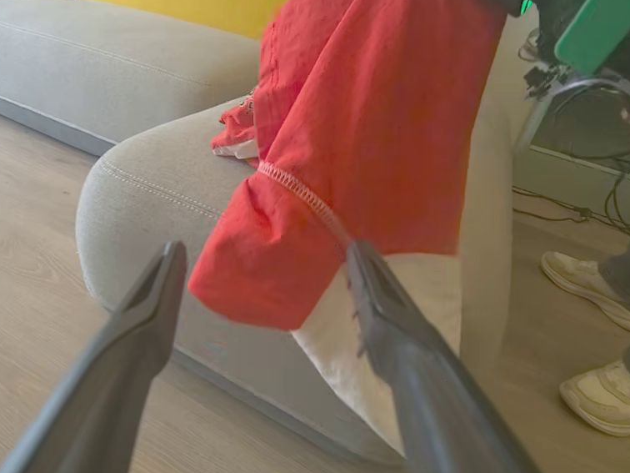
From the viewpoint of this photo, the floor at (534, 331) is 97.8cm away.
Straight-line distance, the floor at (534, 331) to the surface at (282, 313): 93.9cm.
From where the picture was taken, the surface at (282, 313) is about 20.8cm away.
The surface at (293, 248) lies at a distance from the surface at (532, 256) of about 123.7cm.
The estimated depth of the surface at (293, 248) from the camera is 19.4cm.
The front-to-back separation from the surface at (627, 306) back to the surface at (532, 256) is 16.5cm.
